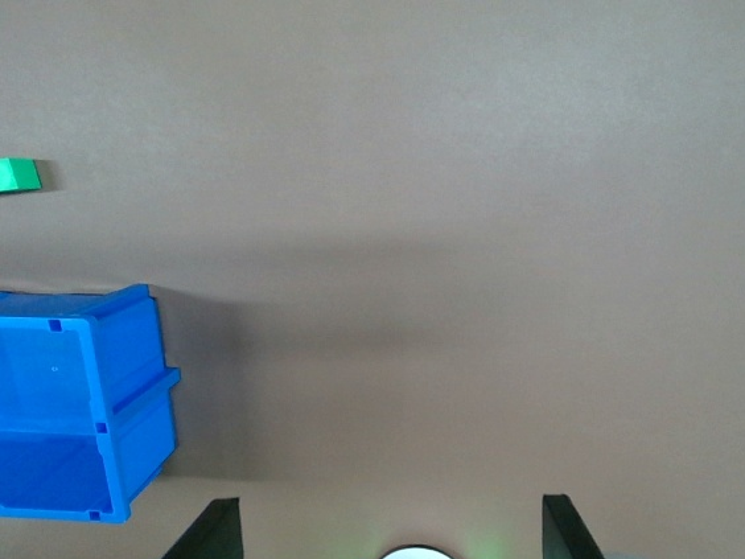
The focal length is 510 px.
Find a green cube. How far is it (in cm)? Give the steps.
Location: (20, 173)
Edge pixels: (21, 157), (21, 192)
Apparent size = 192 - 157 = 35 px
Actual size ~ 3.9 cm
Depth = focal length * actual size / apparent size = 510 * 3.9 / 35 = 56.8 cm
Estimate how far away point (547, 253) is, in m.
0.601
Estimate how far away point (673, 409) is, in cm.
64.9
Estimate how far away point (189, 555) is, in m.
0.117
